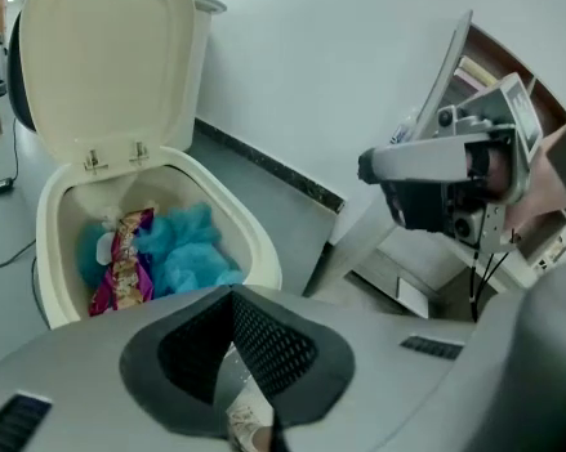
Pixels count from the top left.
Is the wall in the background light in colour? Yes, it is.
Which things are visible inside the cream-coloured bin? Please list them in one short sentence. The bin contains crumpled blue, translucent material, a shiny multicoloured wrapper and some whitish scraps.
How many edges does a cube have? Twelve edges.
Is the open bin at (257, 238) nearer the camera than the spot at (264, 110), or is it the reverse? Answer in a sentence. It's the open bin at (257, 238).
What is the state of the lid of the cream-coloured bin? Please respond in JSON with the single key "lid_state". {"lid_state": "open"}
